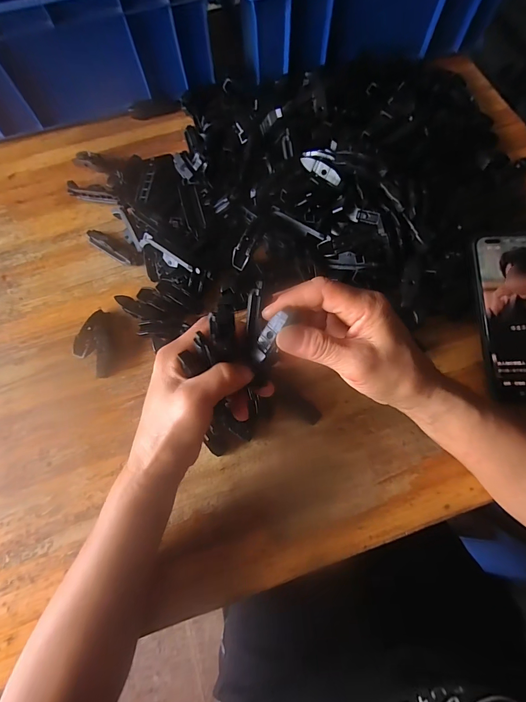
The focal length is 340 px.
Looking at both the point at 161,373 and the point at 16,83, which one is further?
the point at 16,83

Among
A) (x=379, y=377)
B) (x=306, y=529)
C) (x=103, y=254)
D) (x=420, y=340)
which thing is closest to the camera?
(x=379, y=377)

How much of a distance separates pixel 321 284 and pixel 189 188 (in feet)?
0.720

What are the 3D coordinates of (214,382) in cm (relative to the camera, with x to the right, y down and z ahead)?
(-3.1, 2.0, 21.3)

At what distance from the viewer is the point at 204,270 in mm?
348

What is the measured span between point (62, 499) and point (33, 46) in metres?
0.468

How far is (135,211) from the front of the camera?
35.7cm

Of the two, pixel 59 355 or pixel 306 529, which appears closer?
pixel 306 529

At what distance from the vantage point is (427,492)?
0.950 feet

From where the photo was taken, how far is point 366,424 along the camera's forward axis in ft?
1.010

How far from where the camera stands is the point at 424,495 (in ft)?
0.948

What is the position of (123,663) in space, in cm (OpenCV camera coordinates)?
(-9.9, 22.2, 24.0)

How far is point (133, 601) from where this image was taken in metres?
0.243

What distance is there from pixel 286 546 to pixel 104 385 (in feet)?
0.723

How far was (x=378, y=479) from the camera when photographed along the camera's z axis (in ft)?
0.961

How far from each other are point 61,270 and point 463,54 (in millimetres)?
604

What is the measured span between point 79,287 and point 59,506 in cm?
21.8

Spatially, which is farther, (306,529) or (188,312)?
(188,312)

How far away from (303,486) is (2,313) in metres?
0.357

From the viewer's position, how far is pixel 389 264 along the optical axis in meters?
0.333

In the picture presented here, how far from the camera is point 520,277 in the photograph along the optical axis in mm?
322

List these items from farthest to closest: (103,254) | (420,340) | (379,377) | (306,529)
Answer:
(103,254) > (420,340) > (306,529) > (379,377)

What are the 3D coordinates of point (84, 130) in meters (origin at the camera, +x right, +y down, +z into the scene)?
(-0.237, -0.293, 0.449)
